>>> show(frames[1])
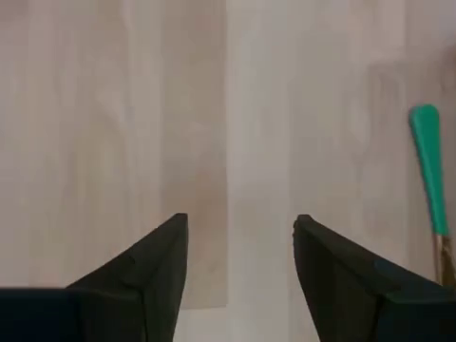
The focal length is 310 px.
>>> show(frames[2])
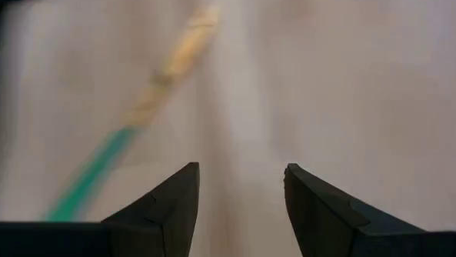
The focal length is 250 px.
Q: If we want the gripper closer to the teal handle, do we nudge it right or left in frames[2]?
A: Left
